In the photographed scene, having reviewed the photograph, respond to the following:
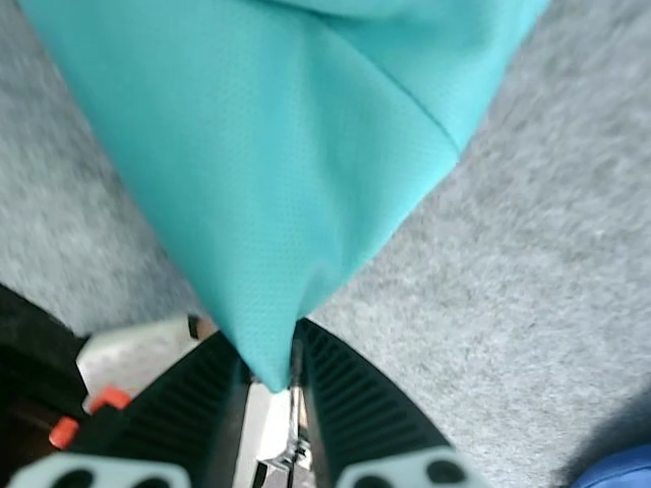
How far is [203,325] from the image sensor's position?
0.201m

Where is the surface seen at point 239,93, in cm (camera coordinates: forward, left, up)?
(11.9, 2.0, 3.7)

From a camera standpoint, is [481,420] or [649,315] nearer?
[649,315]

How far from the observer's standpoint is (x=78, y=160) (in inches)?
6.56

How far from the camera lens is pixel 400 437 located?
84mm

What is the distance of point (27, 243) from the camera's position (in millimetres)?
191

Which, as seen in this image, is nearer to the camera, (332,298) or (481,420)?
(332,298)

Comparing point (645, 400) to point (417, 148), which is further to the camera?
point (645, 400)

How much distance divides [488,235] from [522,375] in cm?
7.7

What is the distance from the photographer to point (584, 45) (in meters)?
0.127

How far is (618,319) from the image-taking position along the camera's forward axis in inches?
7.03

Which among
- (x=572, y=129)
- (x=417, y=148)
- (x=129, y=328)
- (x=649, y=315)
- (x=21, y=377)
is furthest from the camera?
(x=21, y=377)

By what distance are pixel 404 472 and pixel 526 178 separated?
11.0 cm

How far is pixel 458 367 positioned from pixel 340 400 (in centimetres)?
12.5

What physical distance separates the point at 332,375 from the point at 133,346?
0.410 feet

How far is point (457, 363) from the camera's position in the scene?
0.664 ft

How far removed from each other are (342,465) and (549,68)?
0.118 meters

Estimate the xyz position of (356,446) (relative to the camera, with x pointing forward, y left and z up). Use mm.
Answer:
(83, -7, -37)

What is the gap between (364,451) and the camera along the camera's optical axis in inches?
3.23

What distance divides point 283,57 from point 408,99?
0.034 metres

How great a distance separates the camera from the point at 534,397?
208 mm

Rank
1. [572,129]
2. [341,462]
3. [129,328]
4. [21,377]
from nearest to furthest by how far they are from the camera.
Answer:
[341,462]
[572,129]
[129,328]
[21,377]

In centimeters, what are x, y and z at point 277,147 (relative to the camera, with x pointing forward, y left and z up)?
(12.3, 1.1, 2.4)
